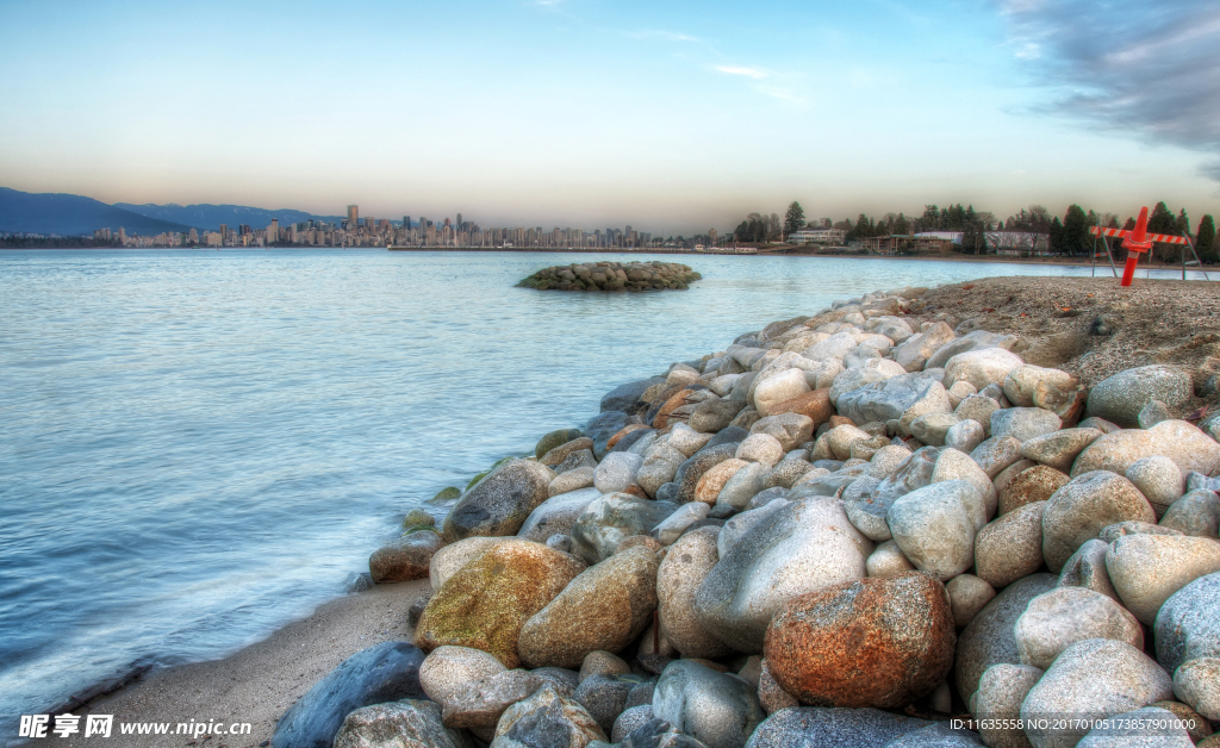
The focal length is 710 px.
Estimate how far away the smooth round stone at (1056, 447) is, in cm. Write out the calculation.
Edges: (1022, 456), (1102, 432)
True span ≈ 38.7 cm
Span in pixels = √((1102 − 1022)² + (456 − 432)²) = 84 px
Depth = focal length × true span ÷ span in pixels = 710 × 38.7 ÷ 84 = 327.1 cm
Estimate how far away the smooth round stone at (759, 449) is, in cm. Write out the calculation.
Edges: (735, 453), (783, 453)
True span ≈ 33.8 cm
Span in pixels = 783 − 735 = 48 px
Depth = focal length × true span ÷ span in pixels = 710 × 33.8 ÷ 48 = 500.0 cm
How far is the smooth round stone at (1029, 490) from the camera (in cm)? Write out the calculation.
Edges: (998, 501), (1069, 477)
True span ≈ 33.0 cm
Span in pixels = √((1069 − 998)² + (501 − 477)²) = 75 px
Depth = focal length × true span ÷ span in pixels = 710 × 33.0 ÷ 75 = 312.4 cm
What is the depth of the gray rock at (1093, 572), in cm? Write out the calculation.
Edges: (1057, 583), (1123, 603)
True span ≈ 23.8 cm
Span in pixels = √((1123 − 1057)² + (603 − 583)²) = 69 px
Depth = focal length × true span ÷ span in pixels = 710 × 23.8 ÷ 69 = 244.9 cm
